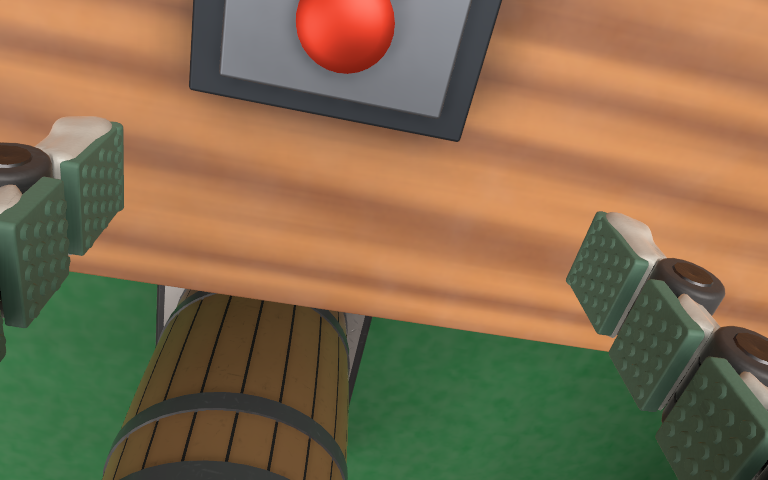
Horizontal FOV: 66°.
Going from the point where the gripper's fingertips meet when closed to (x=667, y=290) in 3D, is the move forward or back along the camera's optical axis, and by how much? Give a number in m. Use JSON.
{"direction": "back", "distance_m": 0.026}

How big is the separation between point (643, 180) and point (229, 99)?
9.97 inches

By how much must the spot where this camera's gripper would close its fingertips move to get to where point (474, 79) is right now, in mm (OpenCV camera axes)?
(50, -71, 144)

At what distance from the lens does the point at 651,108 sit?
1.124 ft

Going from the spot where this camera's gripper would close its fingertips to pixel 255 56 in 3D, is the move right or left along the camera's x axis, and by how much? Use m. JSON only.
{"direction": "left", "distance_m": 0.056}

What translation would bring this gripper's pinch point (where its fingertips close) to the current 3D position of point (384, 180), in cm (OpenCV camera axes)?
(0.5, -2.8, 21.1)

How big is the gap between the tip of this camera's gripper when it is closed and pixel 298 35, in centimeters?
14.6

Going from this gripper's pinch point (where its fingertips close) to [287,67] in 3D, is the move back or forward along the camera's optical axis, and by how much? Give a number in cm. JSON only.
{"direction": "forward", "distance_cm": 13.2}

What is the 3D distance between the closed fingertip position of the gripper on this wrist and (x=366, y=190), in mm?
215

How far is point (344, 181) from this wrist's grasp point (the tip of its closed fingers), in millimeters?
213

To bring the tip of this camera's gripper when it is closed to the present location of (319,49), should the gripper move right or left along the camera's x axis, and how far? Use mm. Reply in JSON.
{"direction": "left", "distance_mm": 24}

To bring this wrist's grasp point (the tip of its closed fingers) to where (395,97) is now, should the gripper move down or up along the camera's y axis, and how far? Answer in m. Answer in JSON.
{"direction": "up", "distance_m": 0.062}

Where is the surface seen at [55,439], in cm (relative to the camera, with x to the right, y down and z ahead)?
(-96.4, 58.5, 173.6)

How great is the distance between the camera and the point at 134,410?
0.92m

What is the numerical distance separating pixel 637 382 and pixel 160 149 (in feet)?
0.98

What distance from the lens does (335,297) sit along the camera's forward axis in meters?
0.40

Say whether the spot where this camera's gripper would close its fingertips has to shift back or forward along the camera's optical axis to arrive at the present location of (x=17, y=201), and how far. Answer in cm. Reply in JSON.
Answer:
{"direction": "back", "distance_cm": 4.9}

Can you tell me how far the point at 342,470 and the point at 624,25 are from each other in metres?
0.80

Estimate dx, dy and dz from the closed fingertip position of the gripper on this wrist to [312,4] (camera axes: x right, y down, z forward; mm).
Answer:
(-26, -93, 105)

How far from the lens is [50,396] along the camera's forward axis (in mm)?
1647
